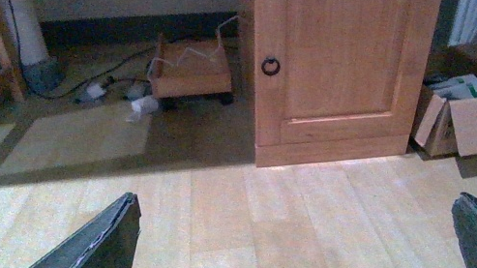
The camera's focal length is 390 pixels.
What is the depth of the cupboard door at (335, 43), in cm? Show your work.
Physical span: about 40.4 cm
Edge pixels: (256, 44), (430, 43)
Span in pixels = sqrt((430 - 256)^2 + (44 - 43)^2) = 174 px
Depth = focal length * physical span / span in pixels = 390 * 40.4 / 174 = 90.6 cm
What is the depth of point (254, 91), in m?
0.902
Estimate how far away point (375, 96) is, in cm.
94.0
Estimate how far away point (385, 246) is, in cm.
78.3
